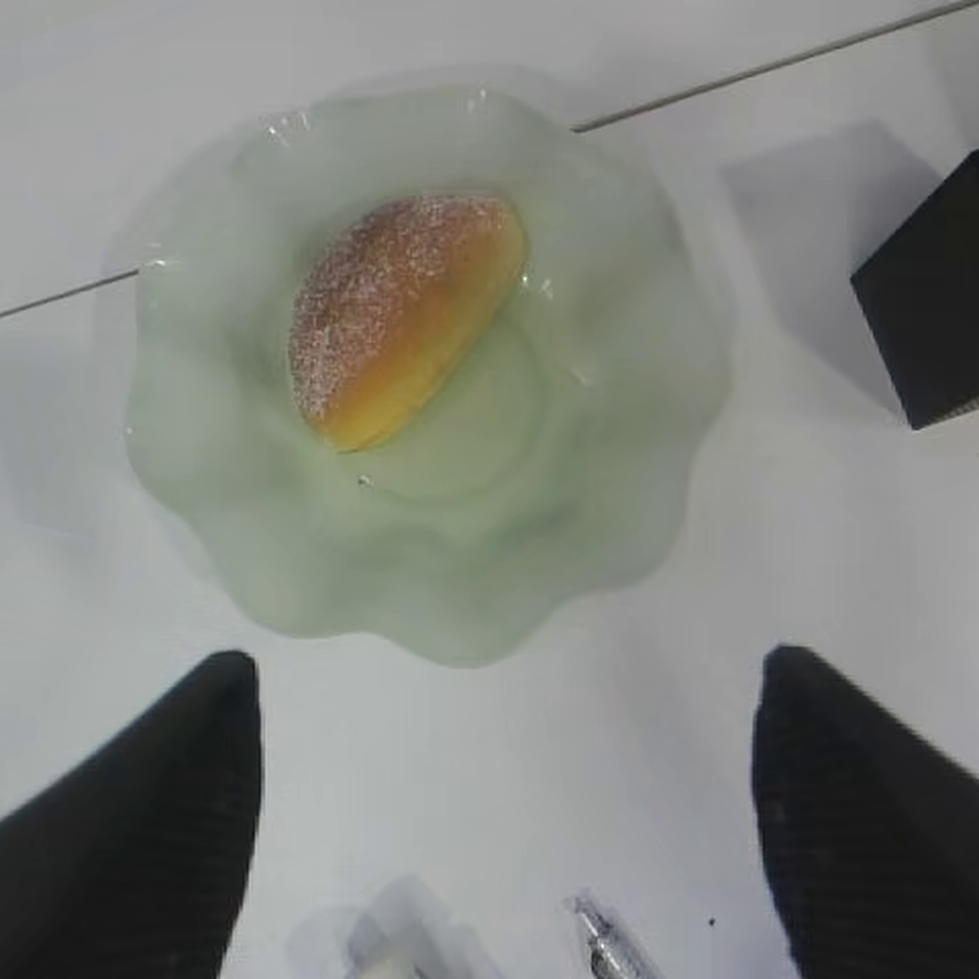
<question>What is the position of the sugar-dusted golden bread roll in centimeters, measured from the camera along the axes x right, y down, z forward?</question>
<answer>-3.1, -5.7, 35.9</answer>
